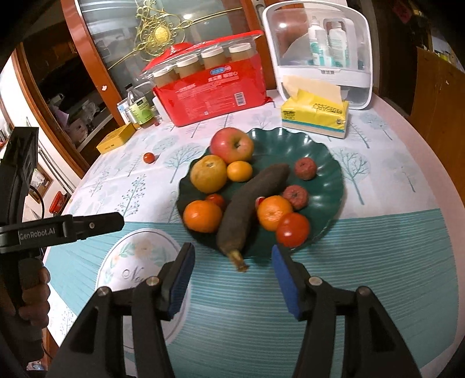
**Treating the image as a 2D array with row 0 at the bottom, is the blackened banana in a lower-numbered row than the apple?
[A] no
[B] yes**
[B]

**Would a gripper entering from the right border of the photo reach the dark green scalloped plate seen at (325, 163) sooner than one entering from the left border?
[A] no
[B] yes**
[B]

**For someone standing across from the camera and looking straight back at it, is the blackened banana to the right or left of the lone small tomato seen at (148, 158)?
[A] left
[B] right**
[A]

